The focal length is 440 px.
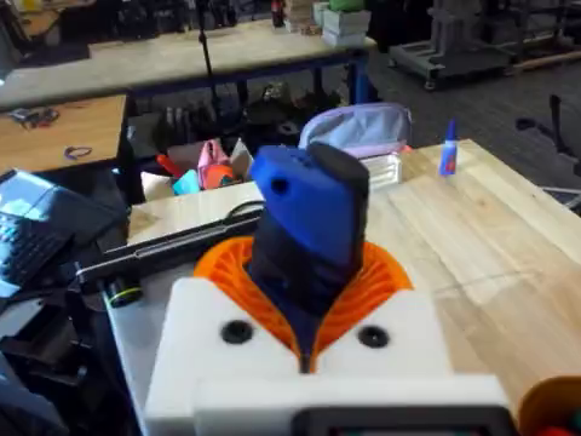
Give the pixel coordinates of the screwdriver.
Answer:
(309, 230)

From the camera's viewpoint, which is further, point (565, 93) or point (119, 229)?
point (565, 93)

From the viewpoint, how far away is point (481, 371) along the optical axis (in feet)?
1.733

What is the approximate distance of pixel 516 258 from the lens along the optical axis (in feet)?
2.224

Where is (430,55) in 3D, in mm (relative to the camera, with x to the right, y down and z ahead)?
(1208, -1410, 3794)

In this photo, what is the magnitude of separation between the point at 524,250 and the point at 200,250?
58.3cm

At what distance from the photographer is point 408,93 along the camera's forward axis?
11.677ft

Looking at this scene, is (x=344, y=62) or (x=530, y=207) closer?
(x=530, y=207)

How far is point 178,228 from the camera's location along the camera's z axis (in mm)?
834

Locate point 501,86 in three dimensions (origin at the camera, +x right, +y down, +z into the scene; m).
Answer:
(1.688, -1.052, 3.505)

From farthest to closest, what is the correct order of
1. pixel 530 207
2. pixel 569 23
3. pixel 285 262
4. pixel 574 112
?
pixel 569 23 > pixel 574 112 > pixel 530 207 > pixel 285 262

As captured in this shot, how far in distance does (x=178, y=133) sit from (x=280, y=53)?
0.908 meters

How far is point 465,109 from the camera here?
3.191 meters

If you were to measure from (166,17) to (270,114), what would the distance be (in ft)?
3.058

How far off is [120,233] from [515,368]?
67.7 cm

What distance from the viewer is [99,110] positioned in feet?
5.569

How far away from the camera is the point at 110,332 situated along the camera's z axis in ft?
0.943

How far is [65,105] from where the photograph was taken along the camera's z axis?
178.0 cm
